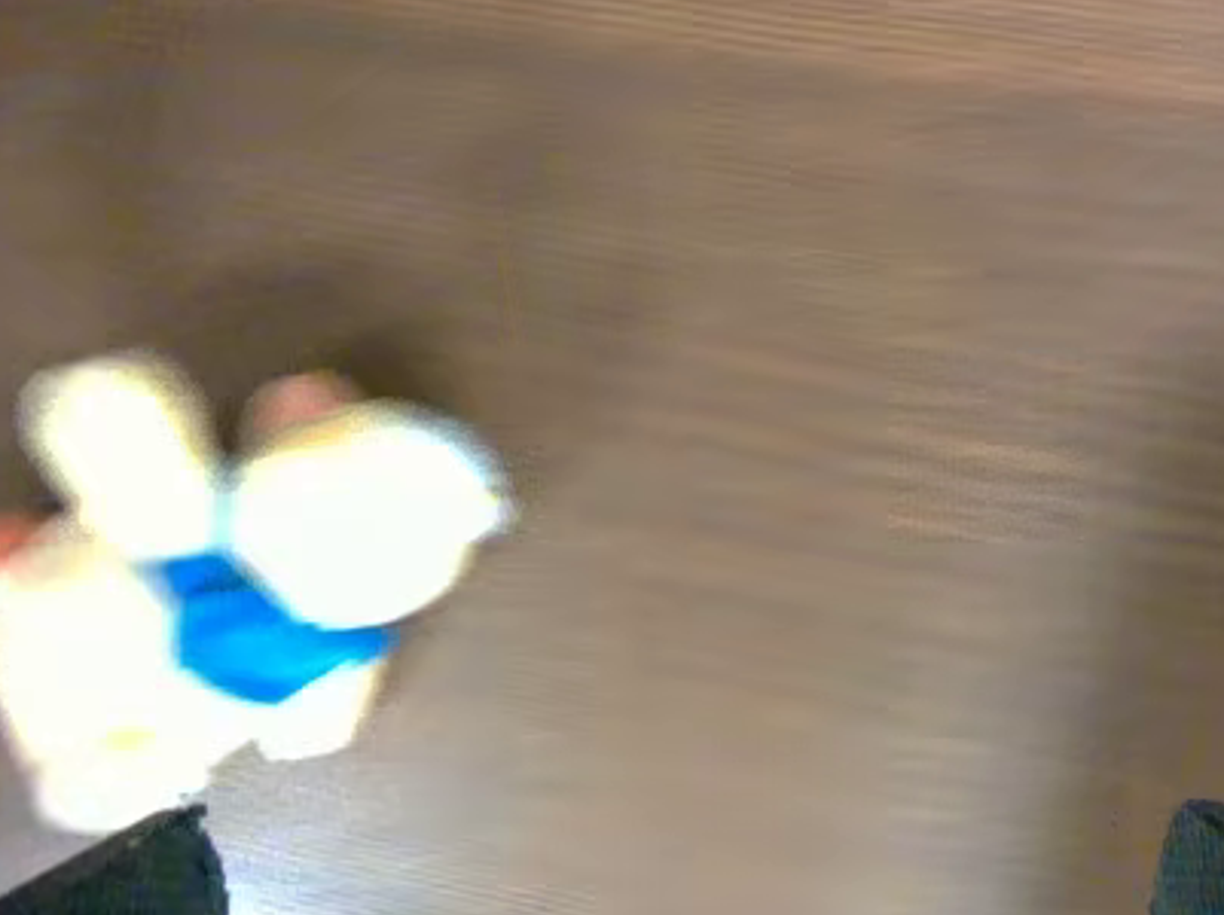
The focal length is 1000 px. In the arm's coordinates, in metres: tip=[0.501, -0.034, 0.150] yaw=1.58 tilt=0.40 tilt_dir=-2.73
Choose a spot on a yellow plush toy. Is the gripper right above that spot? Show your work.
Yellow plush toy: pixel (181, 611)
Going straight down, the gripper lands at: (790, 587)
Offset right in the picture ≈ -0.127 m
Offset up in the picture ≈ -0.001 m
Picture right, in the arm's axes = (cos(yaw), sin(yaw)) = (cos(1.58), sin(1.58)) = (-0.009, 1.000)
Picture up, in the arm's axes = (-sin(yaw), cos(yaw)) = (-1.000, -0.009)
Move = offset right · picture right + offset up · picture up = -0.127 · (-0.009, 1.000) + (-0.001) · (-1.000, -0.009) = (0.002, -0.127) m
Target = tip + move = (0.501, -0.034) + (0.002, -0.127) = (0.503, -0.161) m
Length of the move = √(0.002² + (-0.127)²) = 0.127 m
Lined up (within 0.02 m)? 0.127 ≥ 0.02, so no
